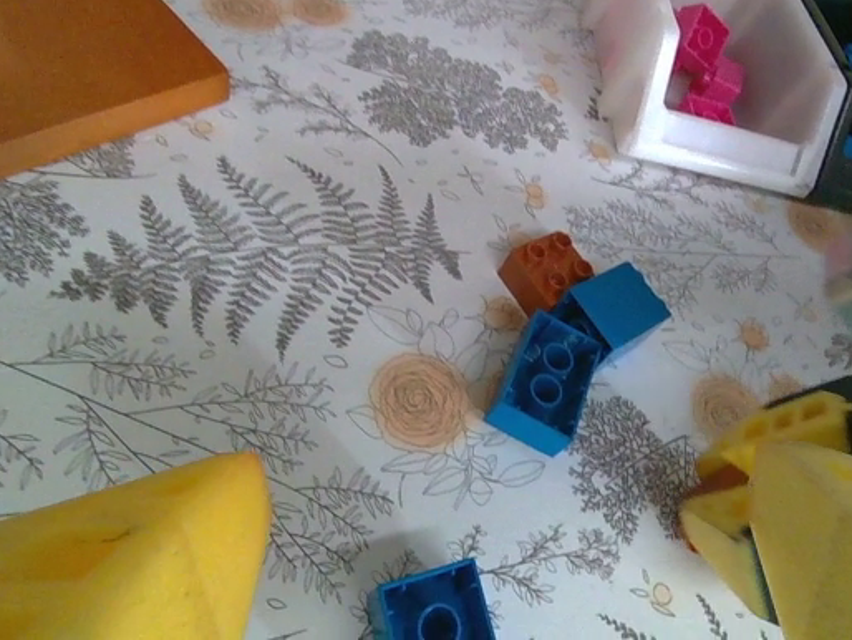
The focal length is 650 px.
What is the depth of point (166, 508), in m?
0.074
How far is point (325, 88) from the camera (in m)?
0.335
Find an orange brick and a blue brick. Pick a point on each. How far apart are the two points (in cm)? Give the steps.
Orange brick: pixel (544, 267), depth ~ 29.0 cm
Blue brick: pixel (536, 408), depth ~ 24.6 cm
Offset across the image ~ 5.2 cm
Depth offset = 29.0 - 24.6 = 4.4 cm
Straight-line distance = sqrt(offset across the image**2 + depth offset**2) = sqrt(5.2**2 + 4.4**2) = 6.8 cm
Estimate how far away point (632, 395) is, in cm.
28.9
